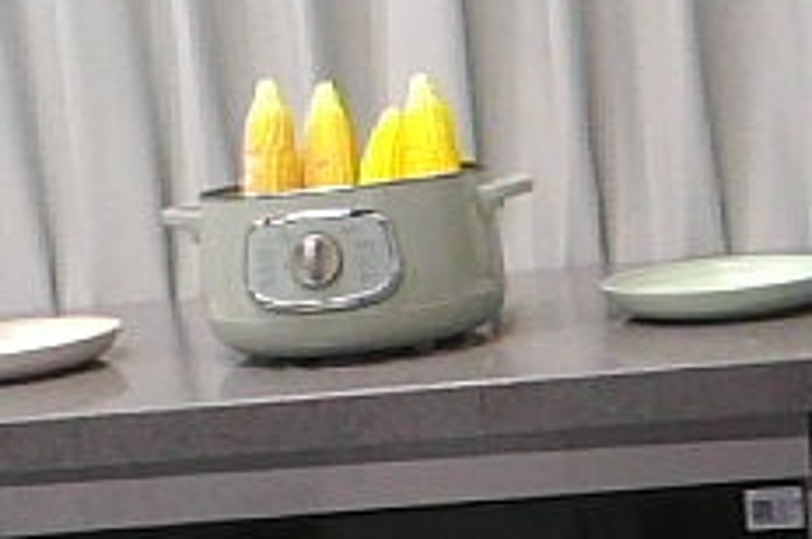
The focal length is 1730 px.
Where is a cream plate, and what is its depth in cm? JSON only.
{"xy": [8, 351], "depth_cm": 140.0}
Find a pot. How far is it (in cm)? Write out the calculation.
Position in the image: (351, 267)
Opposite edges: (206, 278), (499, 254)
Size in the image = √((499 − 206)² + (278 − 254)²) = 294 px
Actual size ≈ 22.9 cm
Depth = focal length × actual size / size in the image = 1730 × 22.9 / 294 = 134.8 cm
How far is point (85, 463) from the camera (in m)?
1.24
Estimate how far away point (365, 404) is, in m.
1.21
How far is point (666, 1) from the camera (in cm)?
174.1
